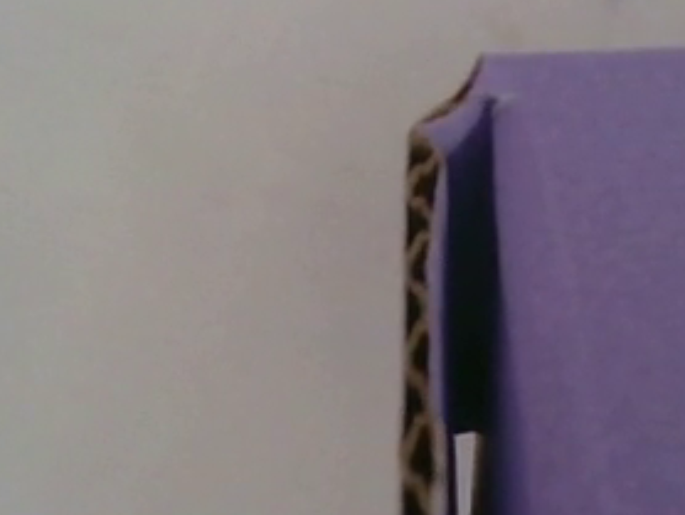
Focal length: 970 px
Q: Let me know the depth of the spot at (289,417). Use inches. No need to be exact.
A: 8 inches
Q: How far from the spot at (316,119) is the spot at (284,471) in inches? No need to be exact.
A: 3 inches
Q: If you stretched a string from the spot at (134,171) straight to the spot at (289,417), how long would it be in inches? No need to be exact.
A: 2 inches
Q: Can you measure the spot at (375,119) to the spot at (20,181) in inches? No need to be exact.
A: 3 inches
